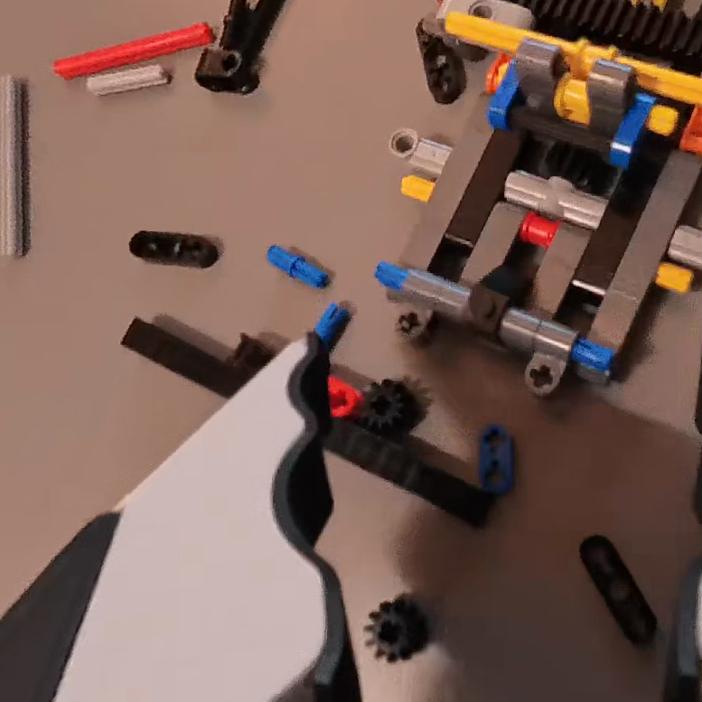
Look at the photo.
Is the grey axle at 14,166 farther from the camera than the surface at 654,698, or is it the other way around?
the grey axle at 14,166

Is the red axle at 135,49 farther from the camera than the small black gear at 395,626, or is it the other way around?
the red axle

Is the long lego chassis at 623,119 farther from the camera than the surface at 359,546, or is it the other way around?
the surface at 359,546

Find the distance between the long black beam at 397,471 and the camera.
15.9 cm

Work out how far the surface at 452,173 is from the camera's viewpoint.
17.1 cm

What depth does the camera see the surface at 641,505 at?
14.3 cm

